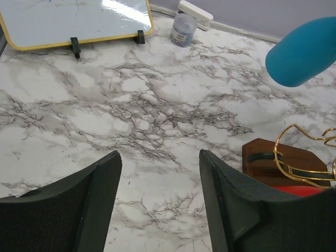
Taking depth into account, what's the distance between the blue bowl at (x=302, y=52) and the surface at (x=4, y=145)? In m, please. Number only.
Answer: 0.483
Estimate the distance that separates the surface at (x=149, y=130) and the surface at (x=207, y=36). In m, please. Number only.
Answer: 0.344
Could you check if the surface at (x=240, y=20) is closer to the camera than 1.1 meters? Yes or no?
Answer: Yes
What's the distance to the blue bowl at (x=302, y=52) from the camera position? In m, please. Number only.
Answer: 0.288
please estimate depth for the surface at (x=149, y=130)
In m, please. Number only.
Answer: 0.414
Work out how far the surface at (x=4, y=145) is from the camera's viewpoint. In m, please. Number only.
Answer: 0.337
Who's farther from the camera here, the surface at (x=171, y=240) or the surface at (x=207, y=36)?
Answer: surface at (x=207, y=36)
